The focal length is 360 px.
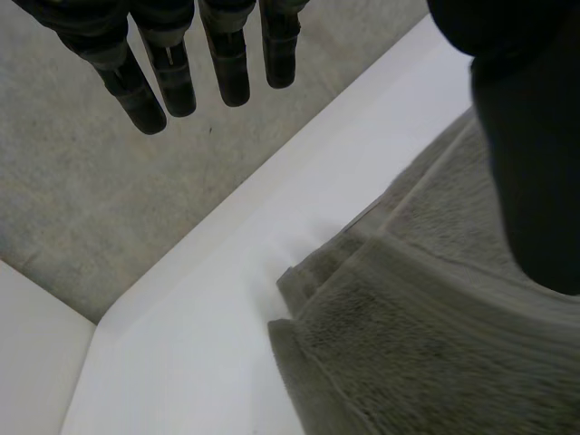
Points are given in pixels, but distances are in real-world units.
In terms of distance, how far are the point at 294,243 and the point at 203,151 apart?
12.55 inches

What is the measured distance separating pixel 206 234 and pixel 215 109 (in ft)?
0.671

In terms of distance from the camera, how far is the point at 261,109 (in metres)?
0.595

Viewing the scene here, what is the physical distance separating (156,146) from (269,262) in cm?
33.1

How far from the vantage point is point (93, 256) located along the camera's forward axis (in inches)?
22.38

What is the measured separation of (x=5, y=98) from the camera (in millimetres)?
481

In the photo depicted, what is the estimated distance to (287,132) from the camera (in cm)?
61.9

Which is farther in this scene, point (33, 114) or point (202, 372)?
point (33, 114)

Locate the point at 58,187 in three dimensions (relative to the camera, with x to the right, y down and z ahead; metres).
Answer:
(-0.348, -0.050, 0.528)

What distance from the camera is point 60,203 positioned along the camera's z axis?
0.534 m

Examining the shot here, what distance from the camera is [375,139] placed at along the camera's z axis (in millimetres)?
389

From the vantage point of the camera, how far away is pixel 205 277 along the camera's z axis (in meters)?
0.409

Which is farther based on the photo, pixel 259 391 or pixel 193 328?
pixel 193 328

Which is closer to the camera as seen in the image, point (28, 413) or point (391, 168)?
point (391, 168)

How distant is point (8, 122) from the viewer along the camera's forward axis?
1.601ft

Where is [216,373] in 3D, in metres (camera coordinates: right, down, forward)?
(-0.055, 0.113, 0.261)

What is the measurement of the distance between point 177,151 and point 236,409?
0.442 meters
